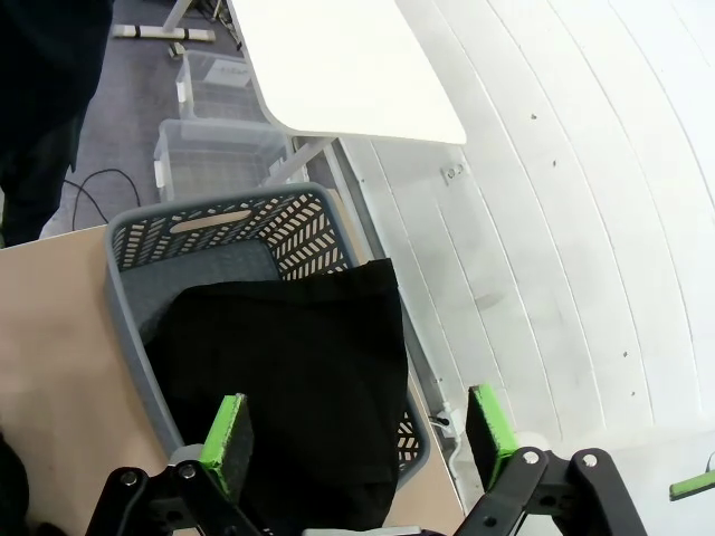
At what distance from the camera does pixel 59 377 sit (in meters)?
0.287

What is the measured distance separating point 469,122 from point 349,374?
1367 millimetres

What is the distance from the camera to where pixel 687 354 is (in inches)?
40.55

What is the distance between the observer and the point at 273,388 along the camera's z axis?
272 millimetres

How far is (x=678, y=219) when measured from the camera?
39.18 inches

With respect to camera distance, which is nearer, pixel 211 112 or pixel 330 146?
pixel 211 112

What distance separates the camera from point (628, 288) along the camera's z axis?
1.161m

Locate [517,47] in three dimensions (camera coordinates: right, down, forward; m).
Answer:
(0.588, -0.809, 1.225)

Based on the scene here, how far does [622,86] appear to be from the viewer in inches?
40.01

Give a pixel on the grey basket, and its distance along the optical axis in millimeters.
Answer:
(134, 290), 357 millimeters

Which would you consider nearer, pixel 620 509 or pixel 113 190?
pixel 620 509

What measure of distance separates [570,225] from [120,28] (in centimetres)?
194.2

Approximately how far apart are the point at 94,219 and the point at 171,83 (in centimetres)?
69.8

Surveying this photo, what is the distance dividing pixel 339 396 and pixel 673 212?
4.227 feet

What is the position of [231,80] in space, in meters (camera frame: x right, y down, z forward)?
(-0.554, -0.850, 1.615)

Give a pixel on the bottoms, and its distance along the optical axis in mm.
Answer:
(302, 370), 298 mm

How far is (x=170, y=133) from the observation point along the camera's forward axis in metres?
1.252

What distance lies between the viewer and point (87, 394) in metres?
0.301
